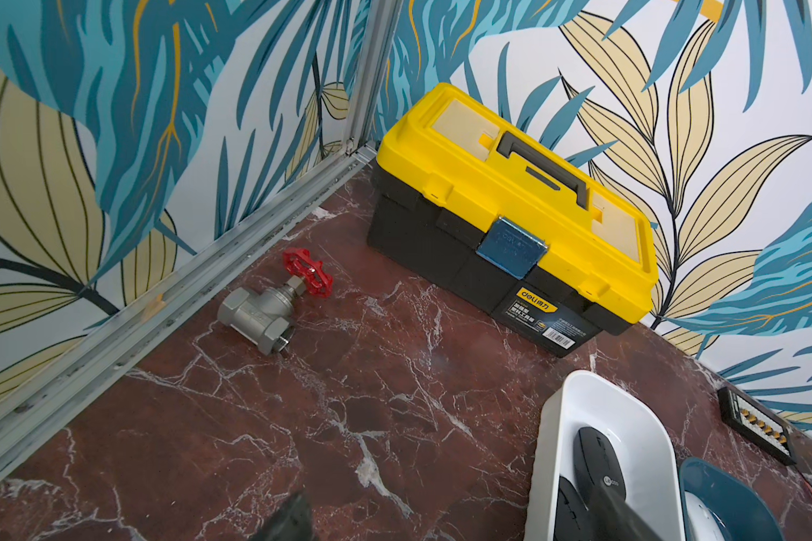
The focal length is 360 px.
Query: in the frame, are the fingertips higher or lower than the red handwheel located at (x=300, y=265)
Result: lower
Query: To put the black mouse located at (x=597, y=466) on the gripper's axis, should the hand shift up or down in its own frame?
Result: down
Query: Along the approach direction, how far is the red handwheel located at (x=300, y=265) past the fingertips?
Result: about 30.6cm
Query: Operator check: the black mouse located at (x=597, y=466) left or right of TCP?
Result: right
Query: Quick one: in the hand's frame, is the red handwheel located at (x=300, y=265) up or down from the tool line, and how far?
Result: down 5.7cm
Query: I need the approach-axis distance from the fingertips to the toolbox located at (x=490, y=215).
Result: about 32.7cm
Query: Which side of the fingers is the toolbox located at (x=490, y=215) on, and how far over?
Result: right 4.3cm
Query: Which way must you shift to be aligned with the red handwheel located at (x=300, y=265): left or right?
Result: left
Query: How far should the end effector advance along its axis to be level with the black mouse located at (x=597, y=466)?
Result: about 23.9cm
